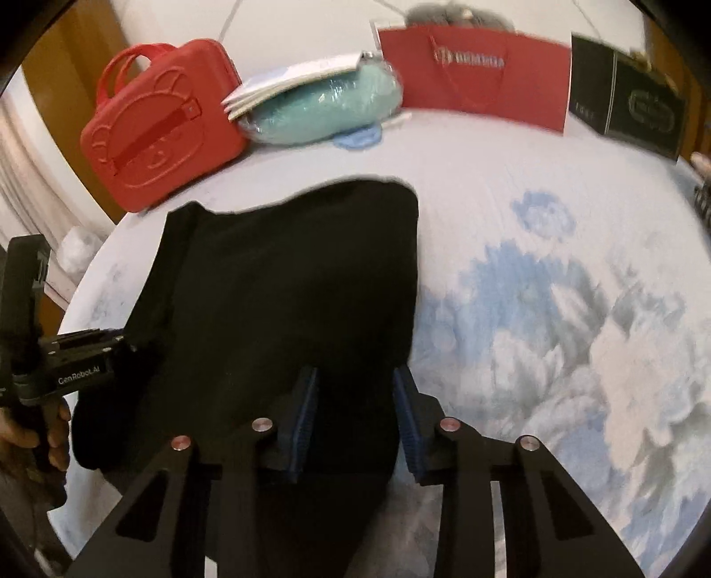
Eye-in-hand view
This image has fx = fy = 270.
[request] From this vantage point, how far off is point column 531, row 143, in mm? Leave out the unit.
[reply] 245
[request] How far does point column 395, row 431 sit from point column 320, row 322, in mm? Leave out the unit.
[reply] 64
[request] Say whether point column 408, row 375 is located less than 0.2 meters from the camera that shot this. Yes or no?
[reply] yes
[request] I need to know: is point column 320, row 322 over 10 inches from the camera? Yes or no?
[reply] no
